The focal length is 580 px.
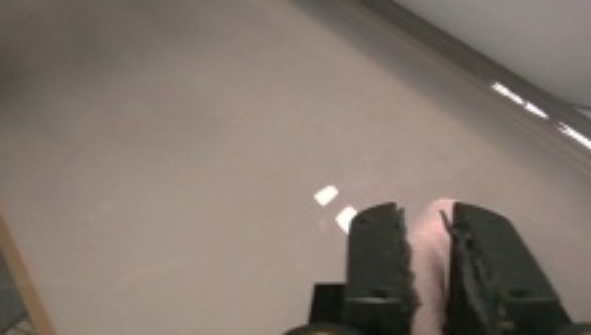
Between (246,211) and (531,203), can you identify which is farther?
(246,211)

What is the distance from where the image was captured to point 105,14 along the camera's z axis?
0.906 feet

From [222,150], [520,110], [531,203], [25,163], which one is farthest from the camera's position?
[25,163]

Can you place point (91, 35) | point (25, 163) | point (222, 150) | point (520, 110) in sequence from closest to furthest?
point (520, 110) < point (222, 150) < point (25, 163) < point (91, 35)

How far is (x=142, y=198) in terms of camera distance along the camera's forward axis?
0.643ft

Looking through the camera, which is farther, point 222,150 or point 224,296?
point 222,150

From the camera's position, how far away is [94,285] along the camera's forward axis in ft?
0.583

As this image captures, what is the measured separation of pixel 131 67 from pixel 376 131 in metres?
0.111

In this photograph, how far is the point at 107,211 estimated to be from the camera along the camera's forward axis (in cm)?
19.6

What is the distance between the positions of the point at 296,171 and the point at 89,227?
0.227 feet

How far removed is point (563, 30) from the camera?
149 millimetres

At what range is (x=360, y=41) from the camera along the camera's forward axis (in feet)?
0.710

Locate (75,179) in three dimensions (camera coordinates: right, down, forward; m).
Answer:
(-0.075, 0.005, 0.211)

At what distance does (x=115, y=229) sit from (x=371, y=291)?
5.18 inches

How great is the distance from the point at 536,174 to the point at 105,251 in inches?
5.19

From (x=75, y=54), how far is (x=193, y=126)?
0.266ft

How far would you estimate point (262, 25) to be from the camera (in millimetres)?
239

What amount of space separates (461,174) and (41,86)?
0.177 meters

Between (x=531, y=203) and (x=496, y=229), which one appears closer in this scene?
(x=496, y=229)

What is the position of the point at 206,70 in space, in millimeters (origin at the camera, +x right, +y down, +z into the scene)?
(-33, -36, 230)

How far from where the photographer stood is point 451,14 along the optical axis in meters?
0.190

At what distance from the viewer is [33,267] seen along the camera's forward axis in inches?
7.45

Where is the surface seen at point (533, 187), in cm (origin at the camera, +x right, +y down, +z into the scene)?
(6.7, 0.5, 15.6)
